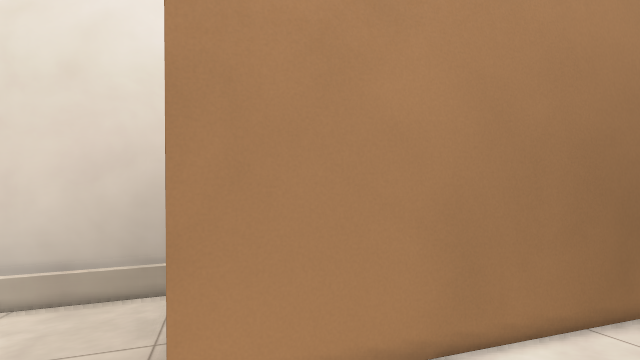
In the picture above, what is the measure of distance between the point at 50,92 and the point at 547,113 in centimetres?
134.3

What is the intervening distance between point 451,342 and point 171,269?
1.513ft

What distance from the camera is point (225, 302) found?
0.482 metres

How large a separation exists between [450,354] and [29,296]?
1.058 metres

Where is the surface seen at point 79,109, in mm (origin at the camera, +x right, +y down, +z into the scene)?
(-756, -222, 1094)

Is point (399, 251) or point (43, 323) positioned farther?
point (43, 323)

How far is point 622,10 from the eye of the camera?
2.513 feet

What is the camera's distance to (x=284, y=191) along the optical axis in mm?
517

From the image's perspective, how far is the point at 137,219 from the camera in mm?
1121

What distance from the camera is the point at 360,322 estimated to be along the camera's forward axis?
21.18 inches

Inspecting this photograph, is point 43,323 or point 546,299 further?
point 43,323

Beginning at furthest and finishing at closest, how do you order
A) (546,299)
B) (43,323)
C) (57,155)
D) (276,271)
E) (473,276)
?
(57,155)
(43,323)
(546,299)
(473,276)
(276,271)

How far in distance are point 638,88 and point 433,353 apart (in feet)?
2.403

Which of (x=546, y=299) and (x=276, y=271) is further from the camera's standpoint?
(x=546, y=299)

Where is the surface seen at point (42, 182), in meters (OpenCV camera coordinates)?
(-0.839, 0.008, 1.052)

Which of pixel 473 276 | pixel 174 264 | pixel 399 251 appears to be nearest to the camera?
pixel 174 264

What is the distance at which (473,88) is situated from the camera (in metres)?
0.632

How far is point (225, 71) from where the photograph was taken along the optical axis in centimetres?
50.3

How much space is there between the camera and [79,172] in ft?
3.550

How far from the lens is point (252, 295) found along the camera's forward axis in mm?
493

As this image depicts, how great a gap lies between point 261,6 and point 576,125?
649 mm

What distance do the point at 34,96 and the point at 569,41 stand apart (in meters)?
1.425

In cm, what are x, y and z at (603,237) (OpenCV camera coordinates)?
(57.2, 11.6, 70.2)
